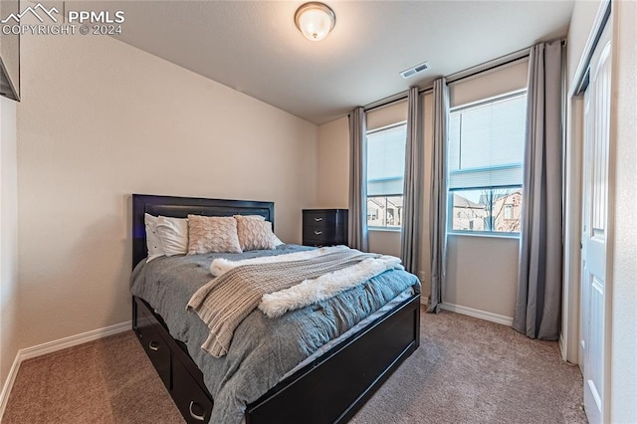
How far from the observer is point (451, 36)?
2240 mm

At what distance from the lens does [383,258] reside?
80.8 inches

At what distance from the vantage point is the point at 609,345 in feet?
3.20

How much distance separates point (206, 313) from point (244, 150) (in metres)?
2.53

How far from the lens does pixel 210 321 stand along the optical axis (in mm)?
1194

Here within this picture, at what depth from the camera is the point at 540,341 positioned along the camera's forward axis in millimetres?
2189

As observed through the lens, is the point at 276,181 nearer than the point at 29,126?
No

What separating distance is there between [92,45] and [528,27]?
3.69 meters

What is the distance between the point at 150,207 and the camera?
2.48 metres

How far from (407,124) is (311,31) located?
1662 millimetres

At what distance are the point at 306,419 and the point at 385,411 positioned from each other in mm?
543

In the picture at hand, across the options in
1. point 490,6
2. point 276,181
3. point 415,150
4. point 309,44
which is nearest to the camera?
point 490,6

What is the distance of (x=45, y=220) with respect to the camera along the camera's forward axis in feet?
6.57

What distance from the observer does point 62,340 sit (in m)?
2.07

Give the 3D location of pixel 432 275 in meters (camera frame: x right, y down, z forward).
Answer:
(1.28, 0.71, 2.88)

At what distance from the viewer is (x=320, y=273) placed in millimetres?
1594

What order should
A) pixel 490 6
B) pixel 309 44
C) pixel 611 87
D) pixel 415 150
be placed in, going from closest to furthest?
pixel 611 87, pixel 490 6, pixel 309 44, pixel 415 150

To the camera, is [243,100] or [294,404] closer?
[294,404]

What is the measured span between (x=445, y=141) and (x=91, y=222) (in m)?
3.53

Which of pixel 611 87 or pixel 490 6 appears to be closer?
pixel 611 87

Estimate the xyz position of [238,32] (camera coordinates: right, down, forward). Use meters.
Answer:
(-0.69, -1.55, 2.22)

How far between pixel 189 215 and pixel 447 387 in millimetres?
2535

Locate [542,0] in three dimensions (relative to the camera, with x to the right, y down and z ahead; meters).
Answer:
(1.62, -1.53, 1.86)
